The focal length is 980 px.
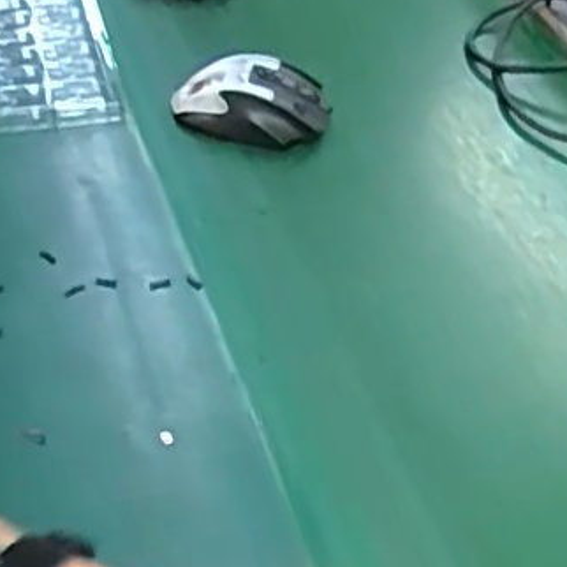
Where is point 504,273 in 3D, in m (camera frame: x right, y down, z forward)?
(0.146, -0.005, 0.679)

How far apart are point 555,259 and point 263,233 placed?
0.656 ft

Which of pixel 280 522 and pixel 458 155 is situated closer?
pixel 280 522

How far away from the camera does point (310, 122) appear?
0.75m

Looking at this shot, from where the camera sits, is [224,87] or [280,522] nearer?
[280,522]

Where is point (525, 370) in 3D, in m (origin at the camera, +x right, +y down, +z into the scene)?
(0.149, 0.055, 0.626)

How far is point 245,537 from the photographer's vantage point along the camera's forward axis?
54.9 centimetres

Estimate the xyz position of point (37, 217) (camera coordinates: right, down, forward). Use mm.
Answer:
(-162, -44, 639)

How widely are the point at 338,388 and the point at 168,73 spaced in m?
0.43

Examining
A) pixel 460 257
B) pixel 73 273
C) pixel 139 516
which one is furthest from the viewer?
pixel 460 257

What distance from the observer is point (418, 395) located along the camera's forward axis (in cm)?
62.7

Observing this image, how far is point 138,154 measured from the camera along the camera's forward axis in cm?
70.8

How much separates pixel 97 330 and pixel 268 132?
239mm

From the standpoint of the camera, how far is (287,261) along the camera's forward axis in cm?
67.2

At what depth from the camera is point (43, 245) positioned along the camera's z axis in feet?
2.03

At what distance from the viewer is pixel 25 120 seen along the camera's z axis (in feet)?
2.37

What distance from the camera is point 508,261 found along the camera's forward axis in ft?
2.26

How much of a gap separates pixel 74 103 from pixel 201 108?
9.6cm

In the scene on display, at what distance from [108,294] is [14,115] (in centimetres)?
20.3

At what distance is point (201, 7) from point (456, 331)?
42.4 cm

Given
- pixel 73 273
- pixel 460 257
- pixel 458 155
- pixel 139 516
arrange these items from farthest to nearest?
pixel 458 155 → pixel 460 257 → pixel 73 273 → pixel 139 516

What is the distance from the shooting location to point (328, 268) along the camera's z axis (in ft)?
2.20

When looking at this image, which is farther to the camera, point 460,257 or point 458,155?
point 458,155
